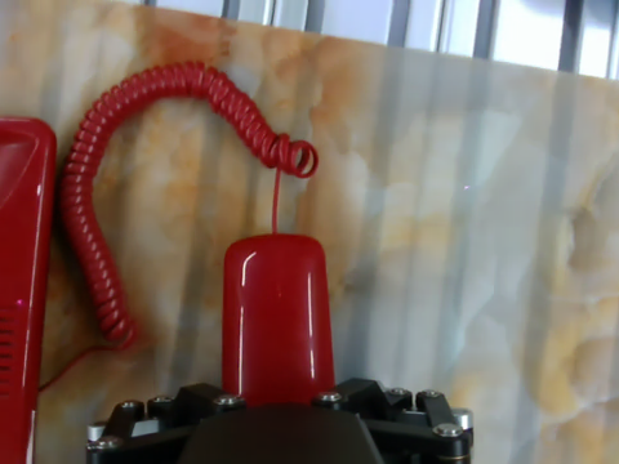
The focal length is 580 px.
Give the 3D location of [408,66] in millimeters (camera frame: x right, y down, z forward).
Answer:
(46, -78, 279)

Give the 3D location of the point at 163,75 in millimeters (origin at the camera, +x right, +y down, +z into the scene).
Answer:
(-67, -71, 264)

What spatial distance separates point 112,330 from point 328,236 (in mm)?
107

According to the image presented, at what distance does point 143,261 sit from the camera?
0.274 meters

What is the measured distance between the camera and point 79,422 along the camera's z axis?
269 mm

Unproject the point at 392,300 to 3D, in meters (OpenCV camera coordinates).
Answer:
(0.039, 0.032, 0.274)

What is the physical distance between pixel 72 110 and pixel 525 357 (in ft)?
0.796

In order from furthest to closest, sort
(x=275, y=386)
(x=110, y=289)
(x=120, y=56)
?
1. (x=120, y=56)
2. (x=110, y=289)
3. (x=275, y=386)

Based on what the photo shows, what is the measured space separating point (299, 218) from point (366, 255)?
36 millimetres

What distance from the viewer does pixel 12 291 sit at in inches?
9.32

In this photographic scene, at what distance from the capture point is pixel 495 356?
27.3 centimetres

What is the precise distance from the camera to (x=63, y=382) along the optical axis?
0.268m

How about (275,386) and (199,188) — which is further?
(199,188)

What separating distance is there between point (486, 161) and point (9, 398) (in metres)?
0.231

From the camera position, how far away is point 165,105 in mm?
277

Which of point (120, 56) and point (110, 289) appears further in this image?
point (120, 56)

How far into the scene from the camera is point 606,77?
0.280 meters

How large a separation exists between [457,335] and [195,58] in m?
0.180

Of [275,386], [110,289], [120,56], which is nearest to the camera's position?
[275,386]

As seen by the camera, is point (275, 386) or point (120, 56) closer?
point (275, 386)

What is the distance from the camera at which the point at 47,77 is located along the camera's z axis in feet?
0.909

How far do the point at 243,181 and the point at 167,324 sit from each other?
0.077 metres

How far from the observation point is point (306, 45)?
0.915 feet
